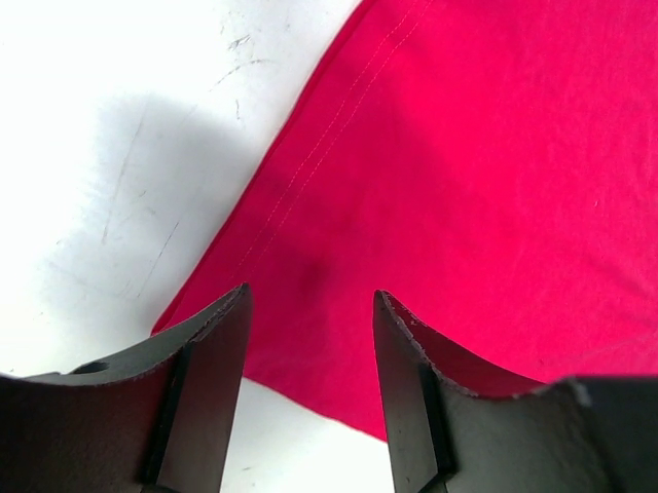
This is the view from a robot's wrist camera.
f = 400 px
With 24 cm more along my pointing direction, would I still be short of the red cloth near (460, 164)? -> no
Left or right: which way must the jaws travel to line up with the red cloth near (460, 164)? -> In the photo, the red cloth near (460, 164) is found to the right of the gripper.
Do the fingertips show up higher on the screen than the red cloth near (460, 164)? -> No.
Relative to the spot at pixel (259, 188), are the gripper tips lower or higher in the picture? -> The gripper tips are lower in the picture.
